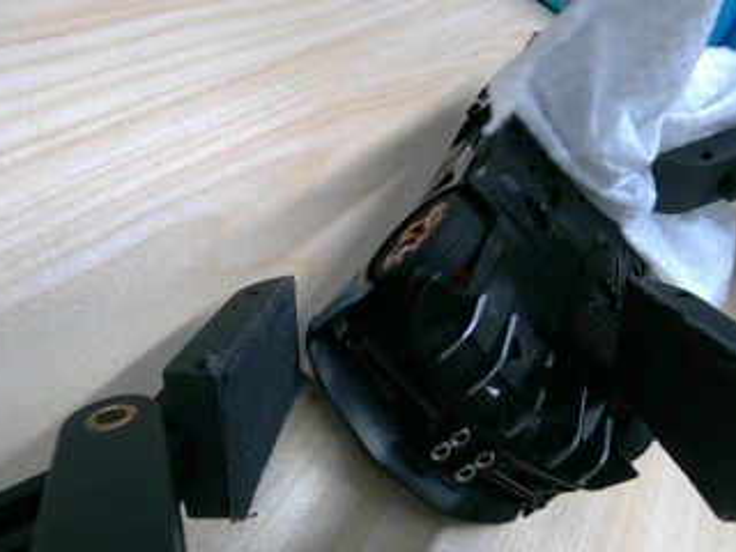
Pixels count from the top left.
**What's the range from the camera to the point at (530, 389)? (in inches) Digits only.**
3.2

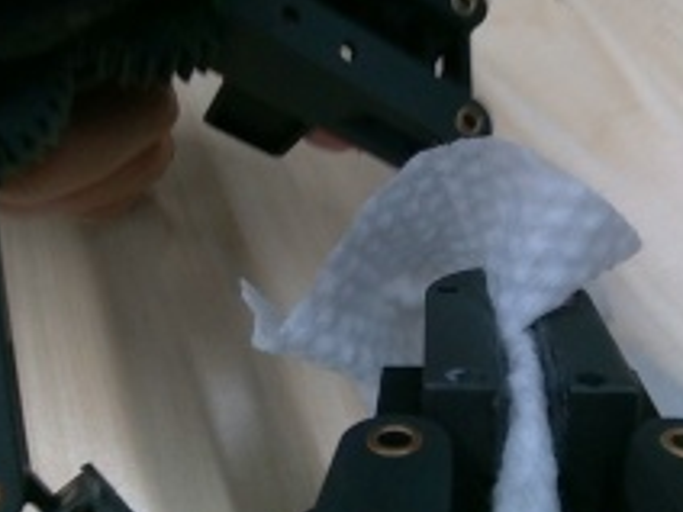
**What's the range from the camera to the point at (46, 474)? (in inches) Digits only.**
6.4

